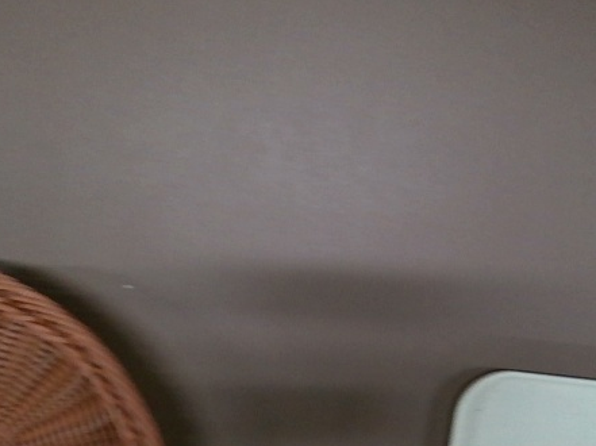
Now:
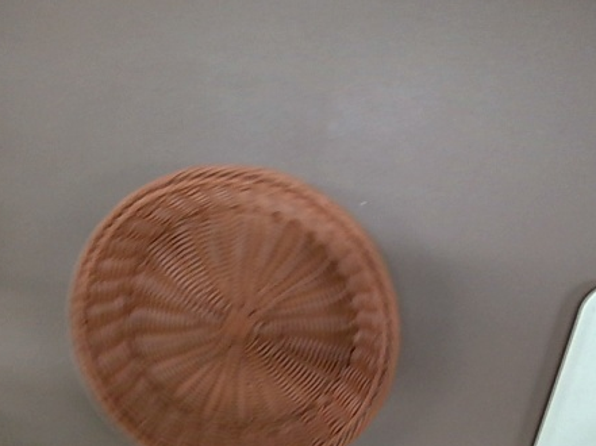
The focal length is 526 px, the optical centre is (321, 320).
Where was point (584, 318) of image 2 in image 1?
[465, 422]
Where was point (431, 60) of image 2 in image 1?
[192, 80]
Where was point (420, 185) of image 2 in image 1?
[203, 254]
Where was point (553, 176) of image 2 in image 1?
[389, 227]
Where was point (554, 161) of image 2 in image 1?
[388, 206]
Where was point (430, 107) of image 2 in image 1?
[200, 145]
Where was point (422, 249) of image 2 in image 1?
[219, 343]
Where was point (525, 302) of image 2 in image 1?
[377, 406]
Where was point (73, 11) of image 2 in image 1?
out of view
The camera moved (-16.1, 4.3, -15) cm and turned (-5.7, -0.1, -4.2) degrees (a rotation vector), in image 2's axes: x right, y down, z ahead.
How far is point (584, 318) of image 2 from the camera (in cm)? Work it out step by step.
Match in image 1: (465, 422)
Lens distortion: small
Corrected for the turn = (465, 422) rotated by (5.7, 0.1, 4.2) degrees = (458, 379)
Disparity in x = 458 - 584 = -126 px
Pixels from centre = 458 - 321 = 137 px
Depth = (focal length * move right - pixels from centre * move ahead) / disparity = (526 * (-16.1) - 137 * (-15)) / (-126) = (-8468.6 - (-2055)) / (-126) = -6413.6 / (-126) = 50.9 cm
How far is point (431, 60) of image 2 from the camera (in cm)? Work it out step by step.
Match in image 1: (192, 80)
Lens distortion: small
Corrected for the turn = (192, 80) rotated by (5.7, 0.1, 4.2) degrees = (207, 4)
Disparity in x = 207 - 431 = -224 px
Pixels from centre = 207 - 321 = -114 px
Depth = (focal length * move right - pixels from centre * move ahead) / disparity = (526 * (-16.1) - (-114) * (-15)) / (-224) = (-8468.6 - 1710) / (-224) = -10178.6 / (-224) = 45.4 cm
